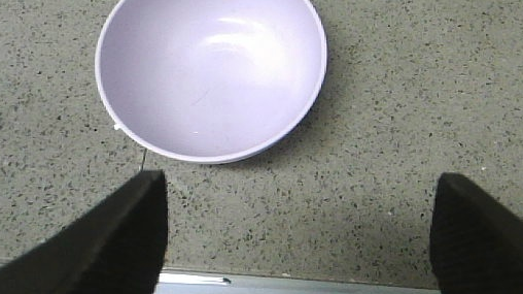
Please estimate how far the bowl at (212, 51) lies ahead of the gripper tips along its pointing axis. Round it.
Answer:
23 centimetres
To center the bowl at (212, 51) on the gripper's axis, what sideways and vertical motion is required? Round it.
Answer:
6 centimetres to the left, 3 centimetres down
